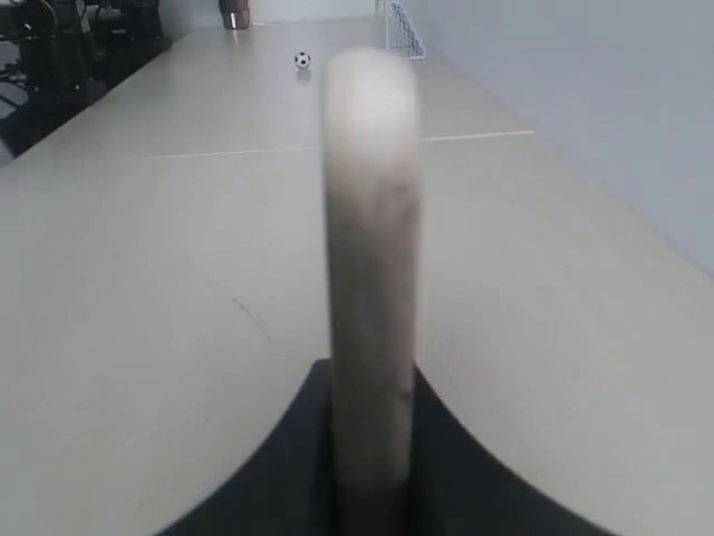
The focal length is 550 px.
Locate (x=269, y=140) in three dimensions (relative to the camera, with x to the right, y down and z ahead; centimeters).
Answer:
(-12.0, -14.9, 77.0)

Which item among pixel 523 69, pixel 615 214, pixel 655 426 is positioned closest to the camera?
pixel 655 426

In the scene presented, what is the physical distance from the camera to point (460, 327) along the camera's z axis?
1.245 ft

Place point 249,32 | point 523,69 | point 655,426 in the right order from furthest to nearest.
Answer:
1. point 249,32
2. point 523,69
3. point 655,426

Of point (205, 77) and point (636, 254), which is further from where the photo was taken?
point (205, 77)

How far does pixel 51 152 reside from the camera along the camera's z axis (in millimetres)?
768

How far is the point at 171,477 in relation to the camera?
0.933ft

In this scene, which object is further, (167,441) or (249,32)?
(249,32)

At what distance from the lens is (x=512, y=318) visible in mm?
385

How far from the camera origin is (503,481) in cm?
7.3

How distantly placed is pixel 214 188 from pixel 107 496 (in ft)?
1.311

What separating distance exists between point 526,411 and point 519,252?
183 millimetres

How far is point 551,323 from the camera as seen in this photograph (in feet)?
1.243

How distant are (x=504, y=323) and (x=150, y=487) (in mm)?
240

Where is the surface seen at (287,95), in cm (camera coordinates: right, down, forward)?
(-12.2, -27.2, 98.9)

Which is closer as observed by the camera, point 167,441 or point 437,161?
point 167,441

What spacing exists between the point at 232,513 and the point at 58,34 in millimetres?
1093

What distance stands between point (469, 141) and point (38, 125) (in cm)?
92.9

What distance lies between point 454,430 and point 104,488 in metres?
0.258

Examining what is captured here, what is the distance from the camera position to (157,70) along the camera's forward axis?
4.105 ft

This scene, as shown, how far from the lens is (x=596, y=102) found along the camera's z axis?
1.868ft

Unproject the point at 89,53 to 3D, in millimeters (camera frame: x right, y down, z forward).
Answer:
(-524, -383, 1097)

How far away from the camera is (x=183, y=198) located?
605 mm
